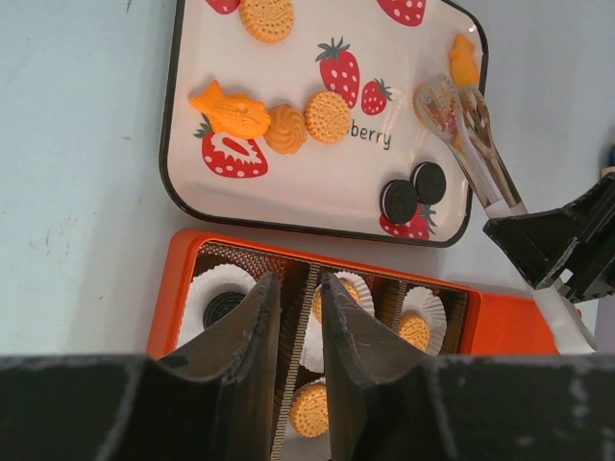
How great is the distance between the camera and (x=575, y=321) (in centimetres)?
32.3

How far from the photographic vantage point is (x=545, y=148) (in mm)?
587

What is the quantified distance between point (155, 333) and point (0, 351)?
96 millimetres

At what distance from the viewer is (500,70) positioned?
519 mm

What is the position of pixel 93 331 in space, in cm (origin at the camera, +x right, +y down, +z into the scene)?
(-15.4, 7.3, 29.5)

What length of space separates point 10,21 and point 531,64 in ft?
1.91

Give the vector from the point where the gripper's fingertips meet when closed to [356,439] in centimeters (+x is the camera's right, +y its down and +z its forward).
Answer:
(1.0, 1.2, -9.0)

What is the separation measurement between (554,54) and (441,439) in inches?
27.57

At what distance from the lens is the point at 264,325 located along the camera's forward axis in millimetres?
96

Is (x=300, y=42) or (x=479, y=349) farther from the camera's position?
(x=479, y=349)

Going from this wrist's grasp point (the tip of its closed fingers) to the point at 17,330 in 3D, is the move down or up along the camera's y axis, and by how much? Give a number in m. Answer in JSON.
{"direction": "down", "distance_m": 0.048}

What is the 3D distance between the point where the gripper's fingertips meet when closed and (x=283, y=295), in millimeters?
210

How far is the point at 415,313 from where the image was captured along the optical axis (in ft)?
1.49

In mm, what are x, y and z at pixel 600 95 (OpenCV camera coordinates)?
(469, -216, 660)

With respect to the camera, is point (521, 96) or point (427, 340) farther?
point (521, 96)

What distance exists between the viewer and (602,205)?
277 mm

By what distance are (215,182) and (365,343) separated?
0.27m

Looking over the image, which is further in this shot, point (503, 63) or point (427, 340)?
point (503, 63)

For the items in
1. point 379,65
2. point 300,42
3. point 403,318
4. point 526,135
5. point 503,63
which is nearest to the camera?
point 300,42

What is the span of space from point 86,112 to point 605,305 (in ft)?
2.82

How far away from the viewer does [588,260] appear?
0.963ft

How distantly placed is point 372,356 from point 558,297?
30.5 cm

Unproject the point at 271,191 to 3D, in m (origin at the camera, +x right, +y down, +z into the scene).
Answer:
(-0.031, -0.034, 0.360)

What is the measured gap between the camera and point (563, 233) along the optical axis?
304 mm

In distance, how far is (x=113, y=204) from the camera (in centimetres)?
29.6

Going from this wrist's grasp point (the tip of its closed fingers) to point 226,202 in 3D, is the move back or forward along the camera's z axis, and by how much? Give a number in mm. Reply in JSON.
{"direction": "forward", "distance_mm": 189}

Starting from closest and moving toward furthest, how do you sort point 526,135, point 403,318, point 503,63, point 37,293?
point 37,293 < point 403,318 < point 503,63 < point 526,135
